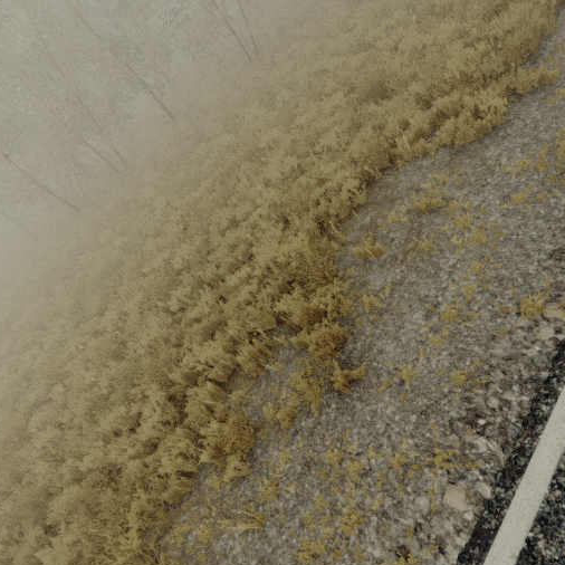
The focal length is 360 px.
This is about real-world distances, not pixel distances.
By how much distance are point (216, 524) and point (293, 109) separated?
9278mm

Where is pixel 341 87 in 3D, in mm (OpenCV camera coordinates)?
(1546, -5064, 9254)

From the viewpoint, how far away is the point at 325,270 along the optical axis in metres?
5.27

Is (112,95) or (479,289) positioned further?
(112,95)

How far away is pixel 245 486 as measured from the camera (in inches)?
168

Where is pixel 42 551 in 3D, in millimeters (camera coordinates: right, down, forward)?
(-3397, 3833, 5305)

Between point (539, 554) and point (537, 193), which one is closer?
point (539, 554)

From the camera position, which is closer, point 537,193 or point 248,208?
point 537,193

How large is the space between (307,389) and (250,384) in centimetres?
134

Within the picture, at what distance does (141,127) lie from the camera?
892 inches

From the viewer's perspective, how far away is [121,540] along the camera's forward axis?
4.11 meters

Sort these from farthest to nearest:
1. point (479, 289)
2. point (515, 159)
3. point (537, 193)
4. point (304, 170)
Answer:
point (304, 170), point (515, 159), point (537, 193), point (479, 289)

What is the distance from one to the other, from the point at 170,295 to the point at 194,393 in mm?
2964

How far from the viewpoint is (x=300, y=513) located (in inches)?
145

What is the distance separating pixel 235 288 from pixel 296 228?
1.63m

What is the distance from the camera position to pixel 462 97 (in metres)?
5.91

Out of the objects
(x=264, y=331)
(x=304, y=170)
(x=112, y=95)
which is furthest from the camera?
(x=112, y=95)

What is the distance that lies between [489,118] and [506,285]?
2.93m

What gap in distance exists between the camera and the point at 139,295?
8.52m

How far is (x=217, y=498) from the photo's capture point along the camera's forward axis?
439 centimetres

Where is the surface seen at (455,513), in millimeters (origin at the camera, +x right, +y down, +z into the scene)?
(1448, 1930, 2880)

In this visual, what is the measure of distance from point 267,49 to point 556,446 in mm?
17157

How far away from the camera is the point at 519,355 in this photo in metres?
3.29
